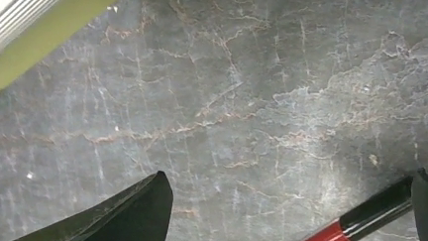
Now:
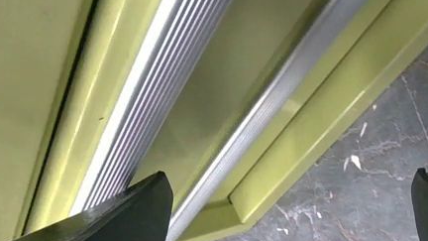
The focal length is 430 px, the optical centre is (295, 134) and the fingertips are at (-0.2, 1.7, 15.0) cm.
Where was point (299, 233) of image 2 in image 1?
[128, 9]
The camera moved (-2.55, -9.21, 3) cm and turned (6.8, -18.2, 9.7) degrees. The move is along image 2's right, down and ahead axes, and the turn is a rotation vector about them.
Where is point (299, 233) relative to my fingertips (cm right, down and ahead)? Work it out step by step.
Match in image 1: (128, 9)
Lens distortion: small
With the camera's turn undone = (128, 9) rotated by (-6.8, 18.2, -9.7) degrees = (261, 86)
Shift in y = 86 - 233 = -147 px
Pixels from centre = 86 - 134 = -48 px
Depth = (focal length · move down - pixels from centre · move ahead) / shift = (430 · (-9.21) - (-48) · 3) / (-147) = (-3960.3 - (-144)) / (-147) = -3816.3 / (-147) = 26.0 cm
Right of the camera = (x - centre x) · depth / focal length = (299 - 295) · 26.0 / 430 = 0.2 cm
Down from the camera = (y - centre y) · depth / focal length = (233 - 134) · 26.0 / 430 = 6.0 cm
Offset = (right, down, depth) - fingertips = (0.2, 6.0, 26.0) - (-0.2, 1.7, 15.0) = (0.4, 4.3, 11.0) cm
Between the fingers? no
